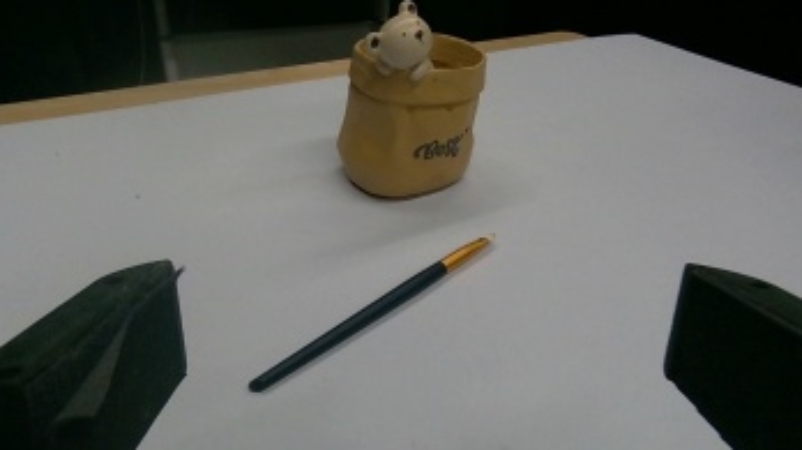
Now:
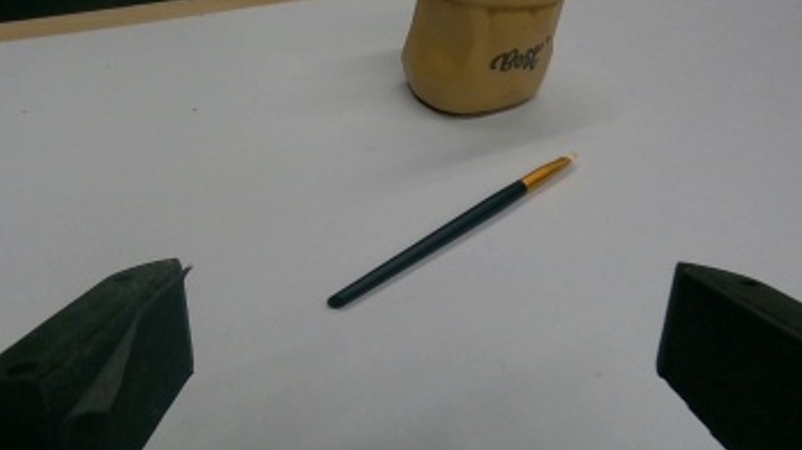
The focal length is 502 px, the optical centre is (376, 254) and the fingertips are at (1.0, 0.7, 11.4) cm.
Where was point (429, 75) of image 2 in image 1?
[361, 161]
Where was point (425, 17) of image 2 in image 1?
[354, 112]
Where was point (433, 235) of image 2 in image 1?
[358, 315]
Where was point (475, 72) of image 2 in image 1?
[401, 160]
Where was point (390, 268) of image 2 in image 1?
[314, 349]
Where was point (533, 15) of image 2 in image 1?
[450, 110]
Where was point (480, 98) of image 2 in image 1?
[408, 182]
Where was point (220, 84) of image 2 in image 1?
[166, 170]
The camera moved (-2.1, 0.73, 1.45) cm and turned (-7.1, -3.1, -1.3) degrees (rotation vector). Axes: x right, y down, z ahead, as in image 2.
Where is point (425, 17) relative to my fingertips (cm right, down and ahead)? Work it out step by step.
Match in image 1: (354, 112)
Lens distortion: small
Without the rotation = (354, 112) rotated by (7.1, 3.1, 1.3) degrees = (385, 42)
Parallax in x = 385 − 425 = -40 px
Pixels from centre = 385 − 376 = 9 px
Depth = (focal length × move right − pixels from centre × move ahead) / parallax = (502 × (-2.1) − 9 × 1.45) / (-40) = (-1054.2 − 13.05) / (-40) = -1067.25 / (-40) = 26.7 cm
Right of the camera = (x − centre x) × depth / focal length = (425 − 376) × 26.7 / 502 = 2.6 cm
Down from the camera = (y − centre y) × depth / focal length = (17 − 254) × 26.7 / 502 = -12.6 cm
From the fingertips = (right, down, depth) − fingertips = (2.6, -12.6, 26.7) − (1.0, 0.7, 11.4) = (1.6, -13.3, 15.3) cm
Would the fingertips close on that exact spot? no
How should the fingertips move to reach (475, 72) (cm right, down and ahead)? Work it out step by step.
Match in image 1: (401, 160)
Lens distortion: small
Without the rotation = (401, 160) rotated by (7.1, 3.1, 1.3) degrees = (433, 94)
Parallax in x = 433 − 475 = -42 px
Pixels from centre = 433 − 376 = 57 px
Depth = (focal length × move right − pixels from centre × move ahead) / parallax = (502 × (-2.1) − 57 × 1.45) / (-42) = (-1054.2 − 82.65) / (-42) = -1136.85 / (-42) = 27.1 cm
Right of the camera = (x − centre x) × depth / focal length = (475 − 376) × 27.1 / 502 = 5.3 cm
Down from the camera = (y − centre y) × depth / focal length = (72 − 254) × 27.1 / 502 = -9.8 cm
From the fingertips = (right, down, depth) − fingertips = (5.3, -9.8, 27.1) − (1.0, 0.7, 11.4) = (4.3, -10.5, 15.7) cm
Would the fingertips close on that exact spot? no
